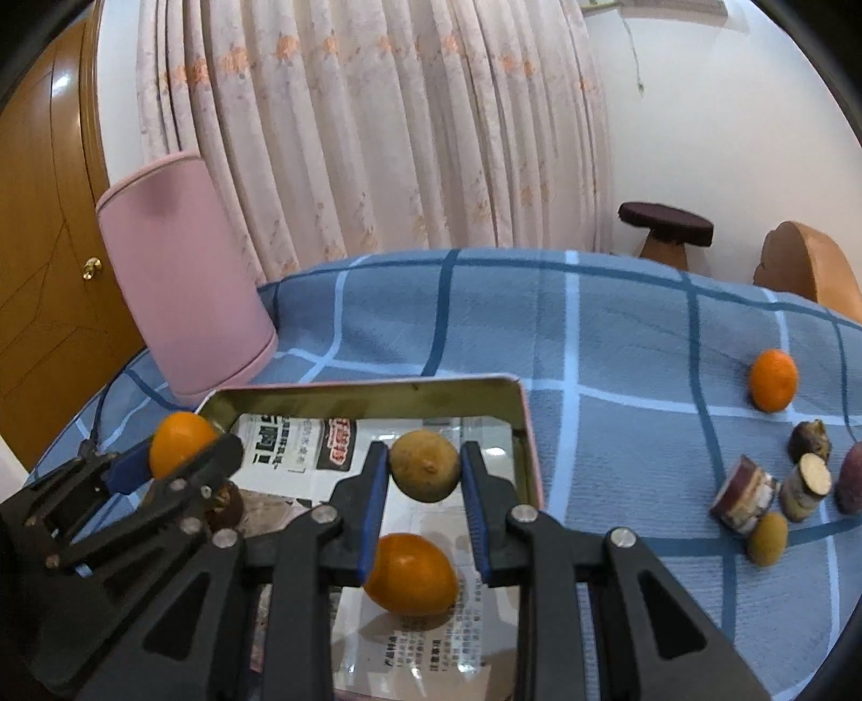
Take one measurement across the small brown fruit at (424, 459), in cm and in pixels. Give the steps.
Real size: about 2.6 cm
Edge pixels: (424, 429), (424, 502)
Apparent size = 502 - 429 = 73 px
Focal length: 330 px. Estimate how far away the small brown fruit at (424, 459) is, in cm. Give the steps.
Depth = focal length * real size / apparent size = 330 * 2.6 / 73 = 11.8 cm
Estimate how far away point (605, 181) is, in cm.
173.6
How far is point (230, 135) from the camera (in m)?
0.616
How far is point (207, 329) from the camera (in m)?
0.248
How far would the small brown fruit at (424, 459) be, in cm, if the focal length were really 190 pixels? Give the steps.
Depth = focal length * real size / apparent size = 190 * 2.6 / 73 = 6.8 cm
